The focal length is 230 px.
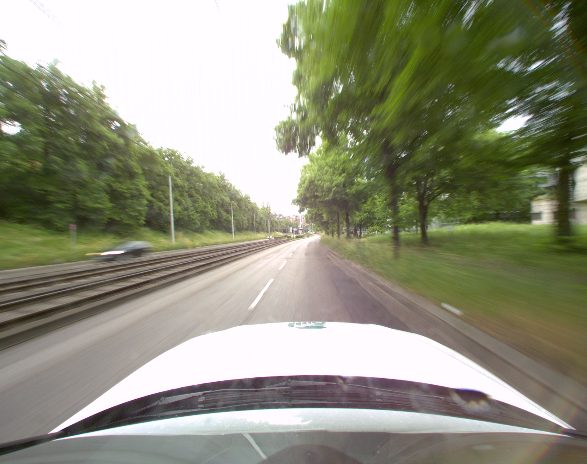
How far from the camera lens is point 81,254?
812 inches

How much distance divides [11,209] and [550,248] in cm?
4331

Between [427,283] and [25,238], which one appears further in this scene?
[25,238]

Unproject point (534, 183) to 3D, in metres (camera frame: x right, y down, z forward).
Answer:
(16.50, -3.28, 15.18)

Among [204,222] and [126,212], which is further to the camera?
[204,222]

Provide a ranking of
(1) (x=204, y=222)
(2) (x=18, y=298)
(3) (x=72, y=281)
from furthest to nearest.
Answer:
1. (1) (x=204, y=222)
2. (3) (x=72, y=281)
3. (2) (x=18, y=298)

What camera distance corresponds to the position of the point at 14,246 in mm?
17497

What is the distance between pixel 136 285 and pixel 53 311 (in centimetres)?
355

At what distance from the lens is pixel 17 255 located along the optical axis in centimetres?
1697

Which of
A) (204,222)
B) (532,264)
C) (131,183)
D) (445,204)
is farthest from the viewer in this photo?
(204,222)

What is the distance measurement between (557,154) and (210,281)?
14090 millimetres

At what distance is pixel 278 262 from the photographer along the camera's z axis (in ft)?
43.9

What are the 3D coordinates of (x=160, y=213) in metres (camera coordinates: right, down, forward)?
(-20.03, -2.73, 36.51)

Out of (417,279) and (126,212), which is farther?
(126,212)

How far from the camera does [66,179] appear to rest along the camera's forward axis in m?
22.9

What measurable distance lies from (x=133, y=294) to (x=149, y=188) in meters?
37.8

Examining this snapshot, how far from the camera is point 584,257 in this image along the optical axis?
7121mm

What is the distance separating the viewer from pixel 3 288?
8.38 m

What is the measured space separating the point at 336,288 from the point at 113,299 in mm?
5563

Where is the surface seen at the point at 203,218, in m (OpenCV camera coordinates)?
(-18.84, -2.77, 50.43)

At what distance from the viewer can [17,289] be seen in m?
8.52

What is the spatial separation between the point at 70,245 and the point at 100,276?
16137 millimetres

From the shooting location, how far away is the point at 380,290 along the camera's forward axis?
6076 millimetres
